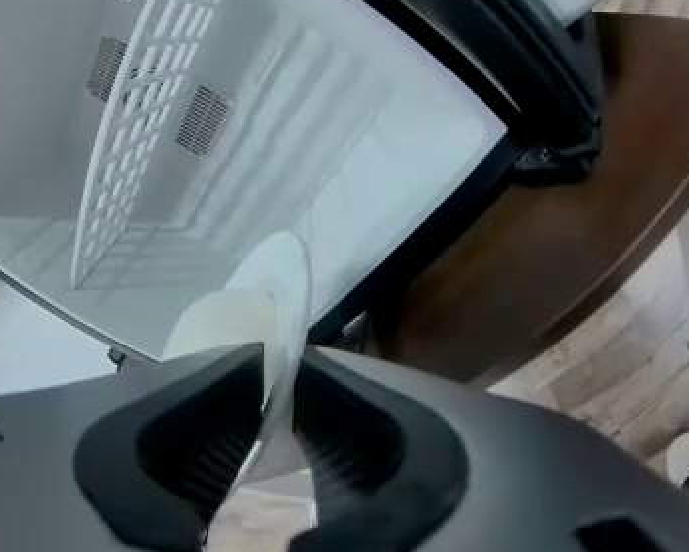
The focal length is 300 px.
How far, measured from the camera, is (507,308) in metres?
0.177

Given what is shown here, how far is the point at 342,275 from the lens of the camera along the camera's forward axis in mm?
245

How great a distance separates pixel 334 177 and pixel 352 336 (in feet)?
0.618

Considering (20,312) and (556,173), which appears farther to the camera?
(20,312)

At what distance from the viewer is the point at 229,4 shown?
224 mm

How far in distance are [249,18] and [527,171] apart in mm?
313

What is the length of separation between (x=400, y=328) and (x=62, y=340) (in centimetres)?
436.1

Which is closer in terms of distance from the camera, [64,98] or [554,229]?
[554,229]

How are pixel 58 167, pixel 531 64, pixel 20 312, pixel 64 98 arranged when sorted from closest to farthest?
pixel 531 64, pixel 64 98, pixel 58 167, pixel 20 312

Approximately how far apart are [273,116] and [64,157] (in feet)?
1.127

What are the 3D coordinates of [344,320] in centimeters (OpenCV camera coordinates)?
(0.0, 3.8, 26.1)

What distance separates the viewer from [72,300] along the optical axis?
0.846ft

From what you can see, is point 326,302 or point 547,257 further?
point 326,302

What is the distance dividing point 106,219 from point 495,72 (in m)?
0.362

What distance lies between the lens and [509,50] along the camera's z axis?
0.324ft

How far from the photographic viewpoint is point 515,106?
13.5 cm

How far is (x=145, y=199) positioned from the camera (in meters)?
0.381

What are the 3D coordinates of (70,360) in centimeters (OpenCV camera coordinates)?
(-320.3, 123.0, 278.6)

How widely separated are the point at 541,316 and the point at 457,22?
0.494ft

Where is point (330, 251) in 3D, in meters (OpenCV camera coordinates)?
(-0.012, -0.022, 0.277)

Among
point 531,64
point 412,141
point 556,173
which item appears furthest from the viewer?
point 412,141

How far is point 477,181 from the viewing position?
7.13 inches

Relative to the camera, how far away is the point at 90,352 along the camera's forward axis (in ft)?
9.747
